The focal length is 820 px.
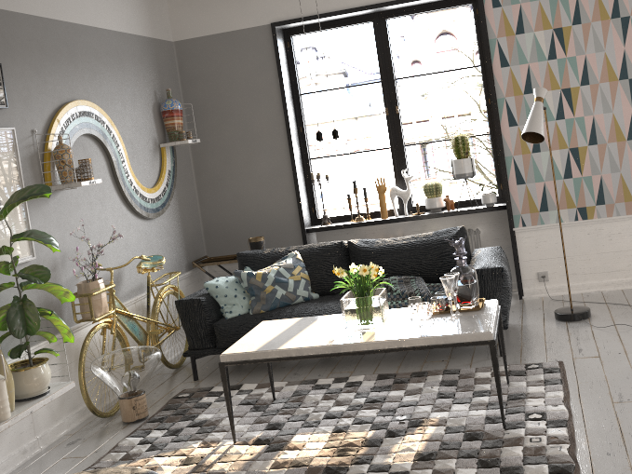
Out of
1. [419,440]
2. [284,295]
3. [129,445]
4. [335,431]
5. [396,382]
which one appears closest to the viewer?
[419,440]

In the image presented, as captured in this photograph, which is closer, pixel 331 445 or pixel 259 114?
pixel 331 445

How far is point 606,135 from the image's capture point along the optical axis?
258 inches

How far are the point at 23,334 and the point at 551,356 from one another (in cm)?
313

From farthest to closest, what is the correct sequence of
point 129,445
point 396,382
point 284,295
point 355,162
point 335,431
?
point 355,162 > point 284,295 > point 396,382 > point 129,445 > point 335,431

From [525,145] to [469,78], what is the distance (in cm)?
3110

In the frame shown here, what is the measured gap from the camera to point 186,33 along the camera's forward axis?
732cm

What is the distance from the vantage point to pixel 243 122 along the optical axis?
24.0 ft

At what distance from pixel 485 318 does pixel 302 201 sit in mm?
3213

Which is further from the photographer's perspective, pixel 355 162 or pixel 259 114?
pixel 355 162

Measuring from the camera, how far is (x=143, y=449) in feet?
15.4

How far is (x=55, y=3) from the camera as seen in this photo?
5.56m

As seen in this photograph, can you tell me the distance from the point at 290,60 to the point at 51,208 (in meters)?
2.85

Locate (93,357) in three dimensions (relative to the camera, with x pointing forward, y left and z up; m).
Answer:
(5.62, 1.48, -0.79)

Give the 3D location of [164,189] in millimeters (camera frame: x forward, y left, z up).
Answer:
(6805, 1248, 394)

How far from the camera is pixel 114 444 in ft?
16.0

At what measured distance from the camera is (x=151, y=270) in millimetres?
6039

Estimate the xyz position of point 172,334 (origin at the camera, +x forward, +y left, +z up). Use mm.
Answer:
(6783, 1157, -784)

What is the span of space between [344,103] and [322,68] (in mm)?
1982

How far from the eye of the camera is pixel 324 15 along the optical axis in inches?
273

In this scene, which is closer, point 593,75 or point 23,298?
point 23,298

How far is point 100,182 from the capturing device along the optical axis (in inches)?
213

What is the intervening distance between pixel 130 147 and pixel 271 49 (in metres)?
1.59
